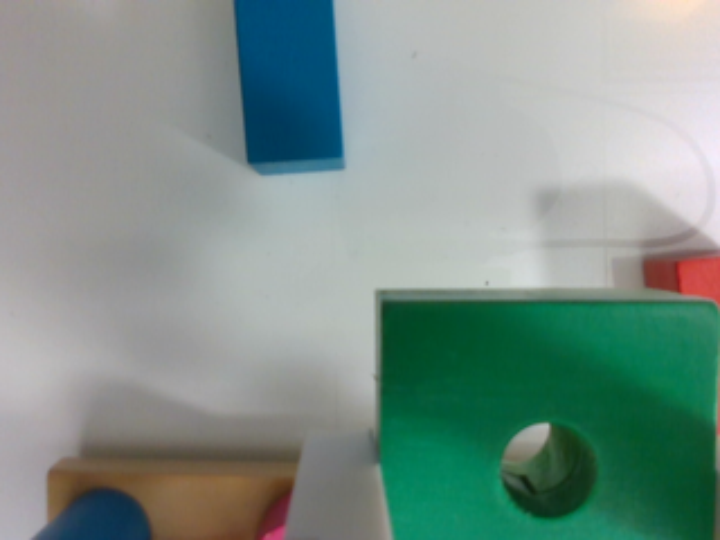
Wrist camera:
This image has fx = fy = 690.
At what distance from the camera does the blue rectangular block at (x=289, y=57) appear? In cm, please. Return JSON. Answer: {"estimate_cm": 20.3}
